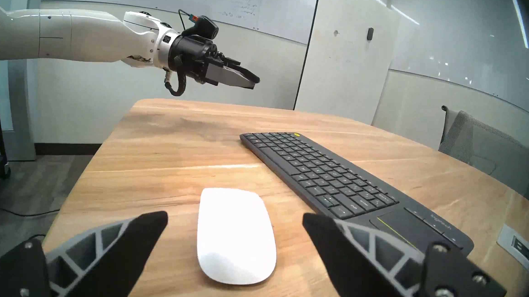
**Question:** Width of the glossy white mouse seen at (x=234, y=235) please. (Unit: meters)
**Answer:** About 0.061 meters.

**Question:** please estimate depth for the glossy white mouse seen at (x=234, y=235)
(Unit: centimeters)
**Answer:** About 16.6 centimeters.

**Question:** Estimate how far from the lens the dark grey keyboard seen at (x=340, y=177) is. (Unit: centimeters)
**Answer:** About 28.2 centimeters.

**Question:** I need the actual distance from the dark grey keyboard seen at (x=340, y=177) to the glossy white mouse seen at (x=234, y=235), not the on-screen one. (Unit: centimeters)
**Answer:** About 18.4 centimeters.

